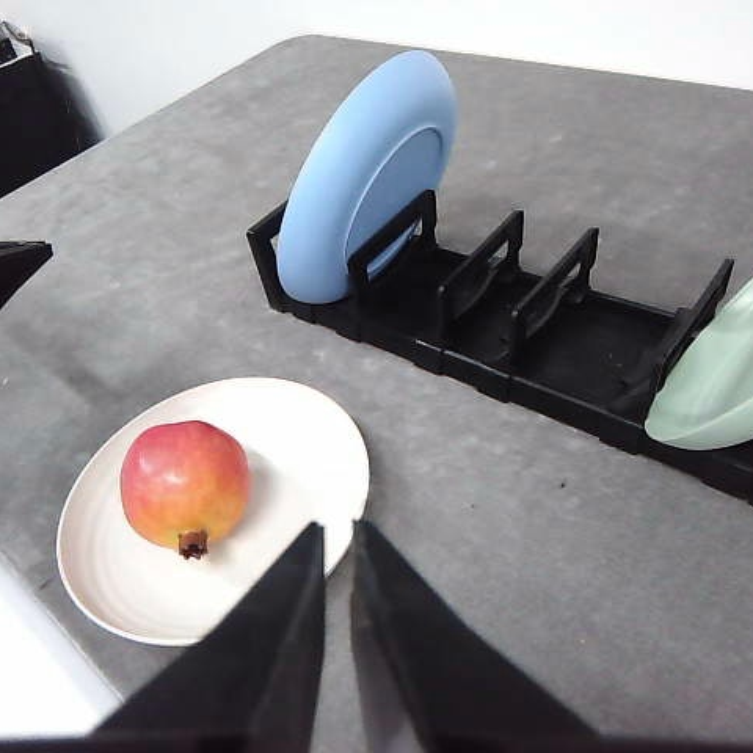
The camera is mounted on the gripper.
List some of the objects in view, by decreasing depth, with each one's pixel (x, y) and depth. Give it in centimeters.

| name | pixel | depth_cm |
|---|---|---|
| white plate | [309, 460] | 47.4 |
| blue plate | [389, 141] | 46.2 |

